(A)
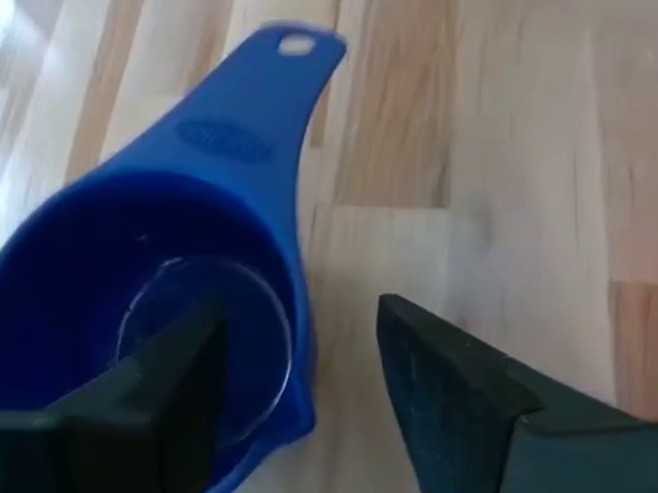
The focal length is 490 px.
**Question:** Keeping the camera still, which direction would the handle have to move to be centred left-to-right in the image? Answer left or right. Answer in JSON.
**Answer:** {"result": "right"}

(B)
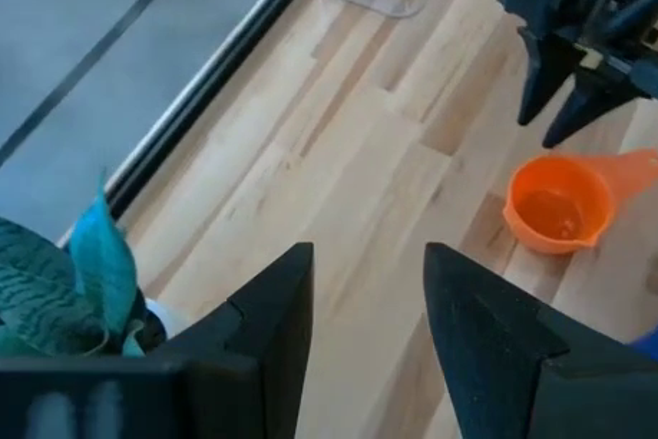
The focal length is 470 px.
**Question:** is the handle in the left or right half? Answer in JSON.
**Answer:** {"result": "right"}

